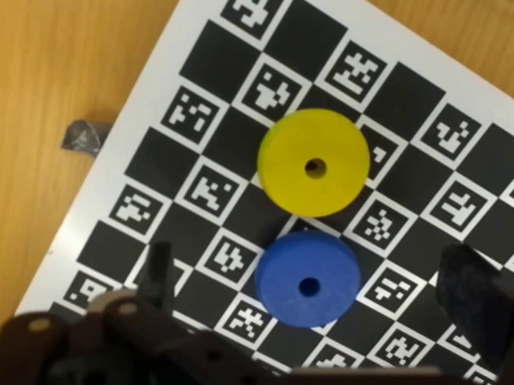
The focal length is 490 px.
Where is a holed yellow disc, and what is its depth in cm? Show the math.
Position in the image: (312, 153)
Opposite edges: (257, 163), (368, 163)
Apparent size = 368 - 257 = 111 px
True size: about 3.7 cm
Distance from the camera = focal length * true size / apparent size = 490 * 3.7 / 111 = 16.3 cm
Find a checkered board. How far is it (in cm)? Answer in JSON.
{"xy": [277, 46], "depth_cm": 16.0}
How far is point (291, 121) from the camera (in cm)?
16.0
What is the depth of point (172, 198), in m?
0.177
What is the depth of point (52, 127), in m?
0.192
